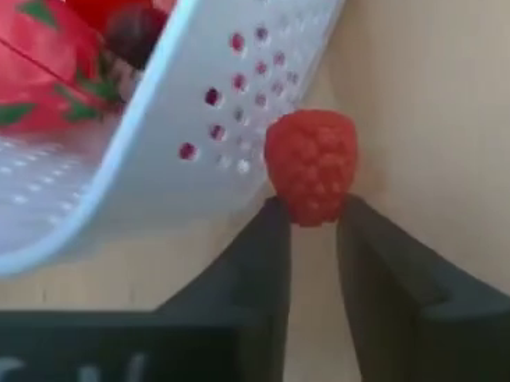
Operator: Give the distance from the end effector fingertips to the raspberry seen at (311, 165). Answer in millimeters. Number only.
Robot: 17
